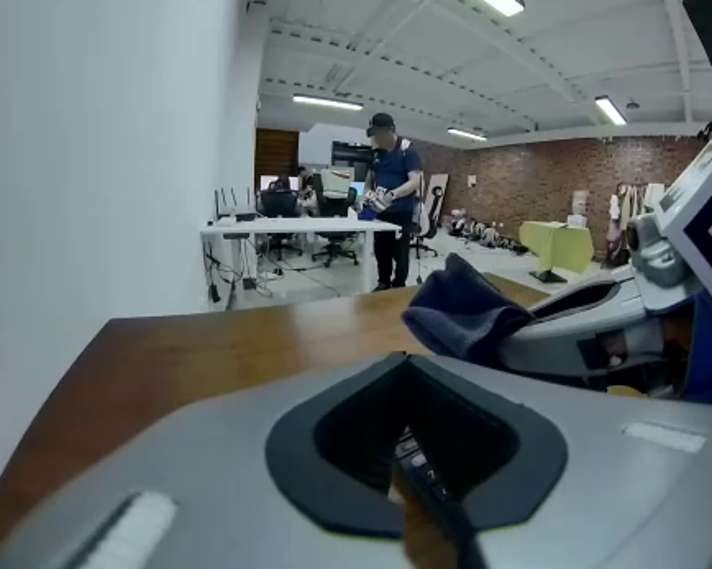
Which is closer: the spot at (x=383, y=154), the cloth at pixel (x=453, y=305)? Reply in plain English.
Of the two, the spot at (x=383, y=154) and the cloth at pixel (x=453, y=305), the one nearest the camera is the cloth at pixel (x=453, y=305).
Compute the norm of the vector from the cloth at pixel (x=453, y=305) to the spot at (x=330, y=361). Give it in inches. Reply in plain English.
The distance of the cloth at pixel (x=453, y=305) from the spot at (x=330, y=361) is about 10.5 in.
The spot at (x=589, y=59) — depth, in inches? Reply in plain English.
The distance from the camera to the spot at (x=589, y=59) is 44.0 in.
